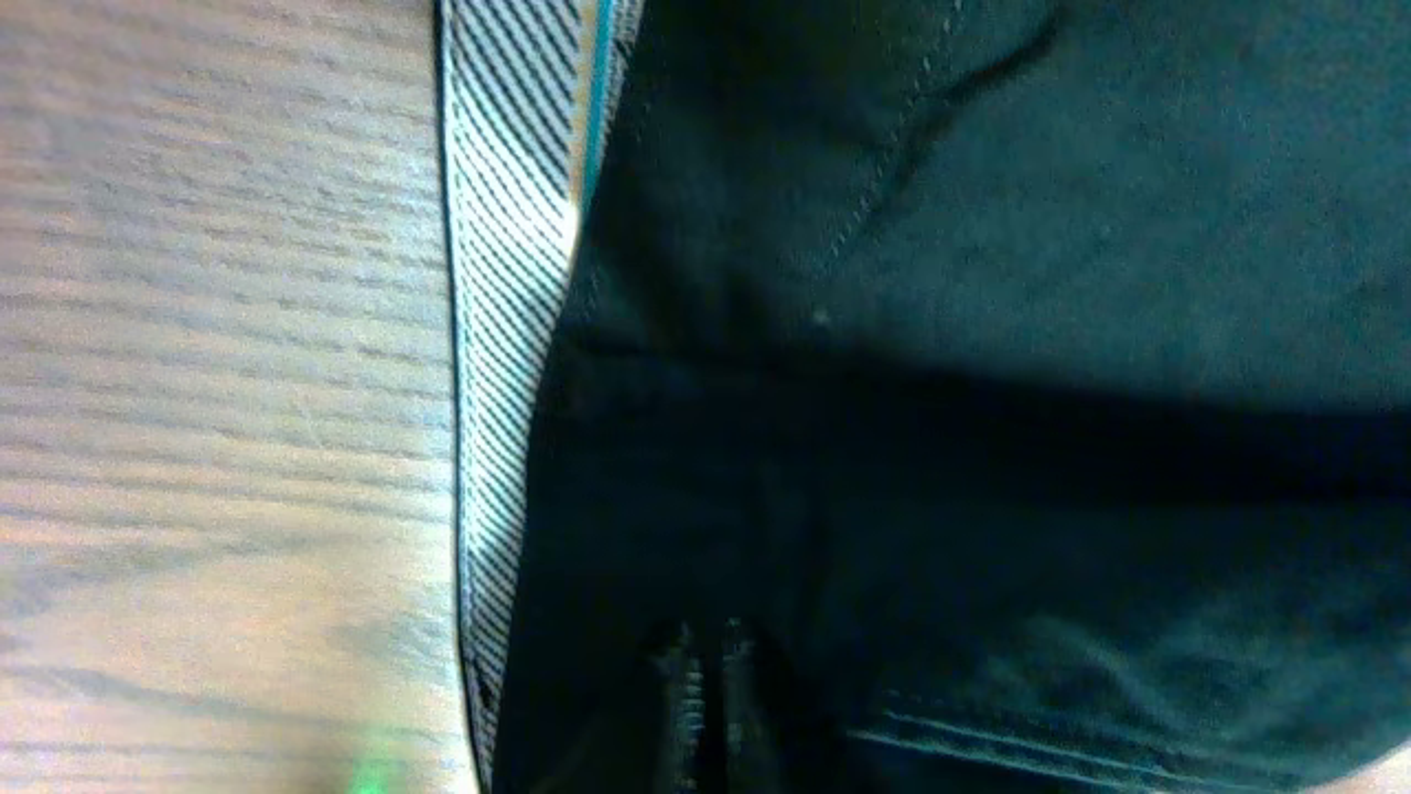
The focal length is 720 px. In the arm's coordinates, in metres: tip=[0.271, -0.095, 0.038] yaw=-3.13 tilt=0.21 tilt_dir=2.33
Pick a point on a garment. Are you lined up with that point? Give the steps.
Garment: at (973, 431)
Going straight down, the gripper lands at: (668, 426)
Offset right in the image: about 0.062 m
Offset up in the image: about -0.007 m
Image right, in the arm's axes = (cos(yaw), sin(yaw)) = (cos(-3.13), sin(-3.13)) = (-1.000, -0.012)
Image up, in the arm's axes = (-sin(yaw), cos(yaw)) = (0.012, -1.000)
Move = offset right * image right + offset up * image up = 0.062 * (-1.000, -0.012) + (-0.007) * (0.012, -1.000) = (-0.062, 0.006) m
New position = tip + move = (0.271, -0.095) + (-0.062, 0.006) = (0.209, -0.089) m
Length of the move = sqrt((-0.062)^2 + 0.006^2) = 0.062 m
Lined up (within 0.02 m)? 0.062 >= 0.02, so no
